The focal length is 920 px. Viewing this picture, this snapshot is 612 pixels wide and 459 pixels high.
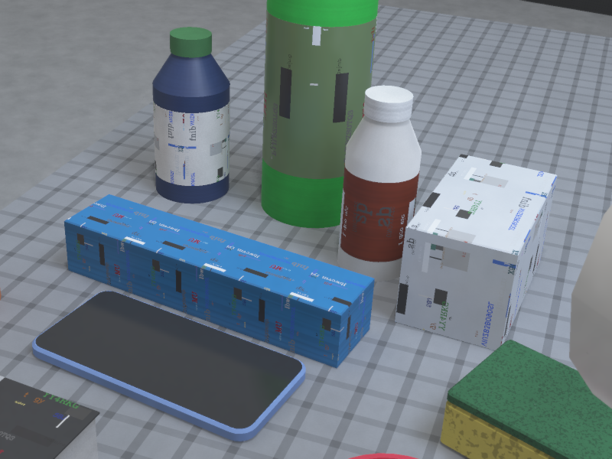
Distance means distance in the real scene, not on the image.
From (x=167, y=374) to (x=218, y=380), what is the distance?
0.028 metres

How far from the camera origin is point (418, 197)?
725 millimetres

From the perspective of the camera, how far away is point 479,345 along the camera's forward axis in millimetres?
556

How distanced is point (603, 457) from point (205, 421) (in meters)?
0.196

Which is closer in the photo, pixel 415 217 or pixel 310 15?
pixel 415 217

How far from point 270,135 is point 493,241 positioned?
0.650ft

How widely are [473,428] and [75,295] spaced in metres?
0.266

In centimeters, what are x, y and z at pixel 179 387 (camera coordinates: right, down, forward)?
(-6.8, 8.5, 49.7)

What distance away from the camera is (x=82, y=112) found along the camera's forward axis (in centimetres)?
250.1

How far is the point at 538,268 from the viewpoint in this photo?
2.101 feet

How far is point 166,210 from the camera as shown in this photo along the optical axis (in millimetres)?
686

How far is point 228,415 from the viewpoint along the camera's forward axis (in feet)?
1.572

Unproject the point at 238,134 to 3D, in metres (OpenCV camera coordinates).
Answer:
(-0.060, -0.084, 0.815)

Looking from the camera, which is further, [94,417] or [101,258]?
[101,258]

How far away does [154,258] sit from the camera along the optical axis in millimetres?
564

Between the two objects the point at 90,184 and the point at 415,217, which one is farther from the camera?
the point at 90,184

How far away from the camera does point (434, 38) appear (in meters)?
1.086
